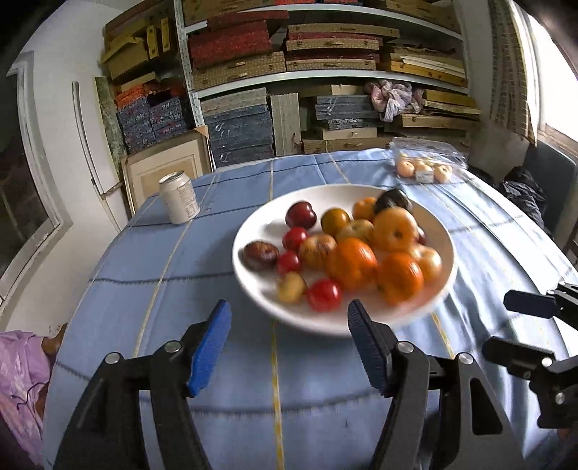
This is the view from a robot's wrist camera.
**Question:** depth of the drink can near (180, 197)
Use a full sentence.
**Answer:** From the lens, the drink can near (180, 197) is about 35.6 cm away.

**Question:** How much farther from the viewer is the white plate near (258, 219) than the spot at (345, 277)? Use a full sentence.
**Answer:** Depth-wise, the white plate near (258, 219) exceeds the spot at (345, 277) by 10.6 cm.

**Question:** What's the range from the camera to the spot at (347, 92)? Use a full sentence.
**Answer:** In camera coordinates, the spot at (347, 92) has a depth of 109.2 cm.

